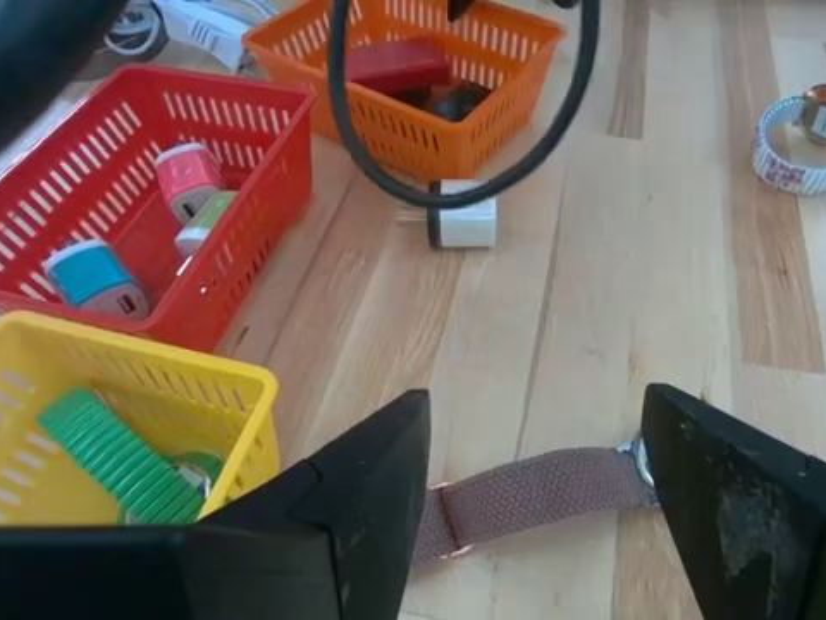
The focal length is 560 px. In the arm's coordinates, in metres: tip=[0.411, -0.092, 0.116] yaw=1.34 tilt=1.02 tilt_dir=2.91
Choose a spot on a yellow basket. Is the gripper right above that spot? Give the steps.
Yellow basket: at (42, 388)
Where the gripper would land: (520, 574)
Offset right in the picture ≈ -0.184 m
Offset up in the picture ≈ 0.056 m
Picture right, in the arm's axes = (cos(yaw), sin(yaw)) = (cos(1.34), sin(1.34)) = (0.229, 0.973)
Picture up, in the arm's axes = (-sin(yaw), cos(yaw)) = (-0.973, 0.229)
Move = offset right * picture right + offset up * picture up = -0.184 * (0.229, 0.973) + 0.056 * (-0.973, 0.229) = (-0.097, -0.166) m
New position = tip + move = (0.411, -0.092) + (-0.097, -0.166) = (0.314, -0.258) m
Distance to move = sqrt((-0.097)^2 + (-0.166)^2) = 0.192 m
Lined up (within 0.02 m)? 0.192 >= 0.02, so no
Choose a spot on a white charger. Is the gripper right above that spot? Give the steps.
White charger: at (463, 221)
Where the gripper would land: (520, 574)
Offset right in the picture ≈ -0.025 m
Offset up in the picture ≈ 0.153 m
Picture right, in the arm's axes = (cos(yaw), sin(yaw)) = (cos(1.34), sin(1.34)) = (0.229, 0.973)
Picture up, in the arm's axes = (-sin(yaw), cos(yaw)) = (-0.973, 0.229)
Move = offset right * picture right + offset up * picture up = -0.025 * (0.229, 0.973) + 0.153 * (-0.973, 0.229) = (-0.155, 0.011) m
New position = tip + move = (0.411, -0.092) + (-0.155, 0.011) = (0.256, -0.081) m
Distance to move = sqrt((-0.155)^2 + 0.011^2) = 0.155 m
Lined up (within 0.02 m)? 0.155 >= 0.02, so no
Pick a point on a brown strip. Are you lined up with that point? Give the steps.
Brown strip: at (541, 491)
Where the gripper would land: (520, 574)
Offset right in the picture ≈ 0.008 m
Offset up in the picture ≈ 0.023 m
Picture right, in the arm's axes = (cos(yaw), sin(yaw)) = (cos(1.34), sin(1.34)) = (0.229, 0.973)
Picture up, in the arm's axes = (-sin(yaw), cos(yaw)) = (-0.973, 0.229)
Move = offset right * picture right + offset up * picture up = 0.008 * (0.229, 0.973) + 0.023 * (-0.973, 0.229) = (-0.021, 0.013) m
New position = tip + move = (0.411, -0.092) + (-0.021, 0.013) = (0.390, -0.079) m
Distance to move = sqrt((-0.021)^2 + 0.013^2) = 0.025 m
Lined up (within 0.02 m)? 0.025 >= 0.02, so no
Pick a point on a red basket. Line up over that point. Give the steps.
Red basket: at (95, 157)
Where the gripper would land: (520, 574)
Offset right in the picture ≈ -0.213 m
Offset up in the picture ≈ 0.184 m
Picture right, in the arm's axes = (cos(yaw), sin(yaw)) = (cos(1.34), sin(1.34)) = (0.229, 0.973)
Picture up, in the arm's axes = (-sin(yaw), cos(yaw)) = (-0.973, 0.229)
Move = offset right * picture right + offset up * picture up = -0.213 * (0.229, 0.973) + 0.184 * (-0.973, 0.229) = (-0.228, -0.165) m
New position = tip + move = (0.411, -0.092) + (-0.228, -0.165) = (0.183, -0.257) m
Distance to move = sqrt((-0.228)^2 + (-0.165)^2) = 0.281 m
Already lined up (within 0.02 m)? 0.281 >= 0.02, so no
